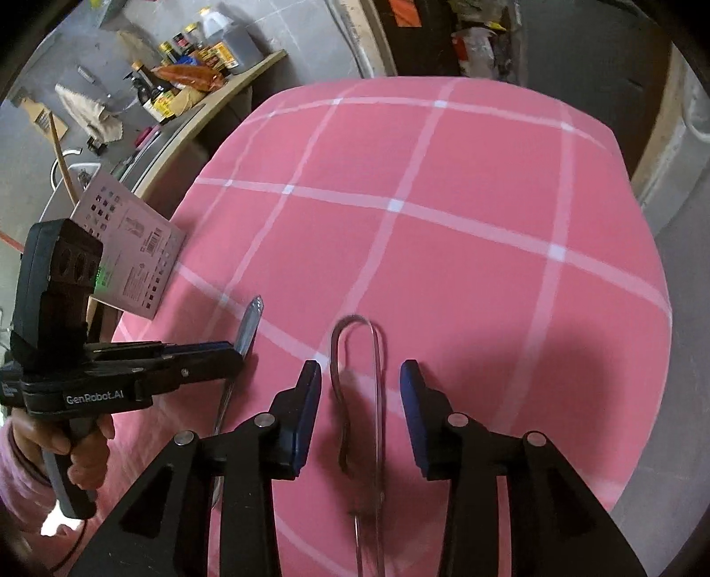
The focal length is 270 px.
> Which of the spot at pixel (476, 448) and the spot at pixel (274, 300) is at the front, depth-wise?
the spot at pixel (476, 448)
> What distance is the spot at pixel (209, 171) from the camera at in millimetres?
305 millimeters
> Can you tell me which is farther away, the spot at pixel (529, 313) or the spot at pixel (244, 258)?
the spot at pixel (244, 258)
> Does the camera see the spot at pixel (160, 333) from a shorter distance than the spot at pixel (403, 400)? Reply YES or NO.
NO
